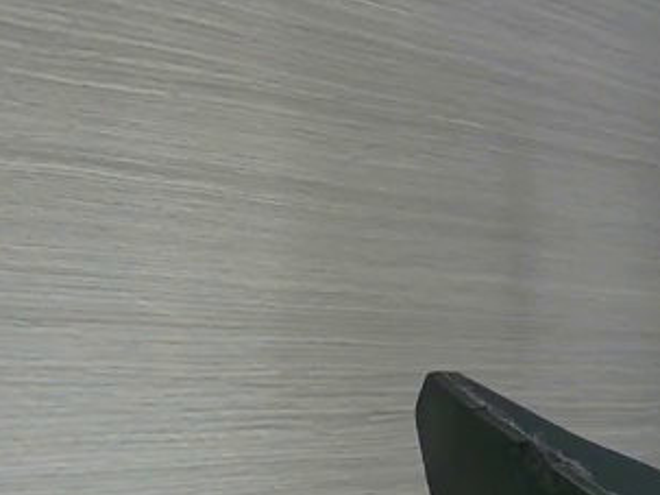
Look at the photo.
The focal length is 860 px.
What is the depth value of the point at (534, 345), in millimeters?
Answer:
498
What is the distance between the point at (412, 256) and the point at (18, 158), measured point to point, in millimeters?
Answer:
208
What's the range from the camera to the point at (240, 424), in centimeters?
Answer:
37.3
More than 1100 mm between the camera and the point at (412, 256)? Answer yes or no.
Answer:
no
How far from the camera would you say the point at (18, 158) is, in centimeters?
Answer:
31.9
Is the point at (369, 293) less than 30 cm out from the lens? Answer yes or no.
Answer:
no
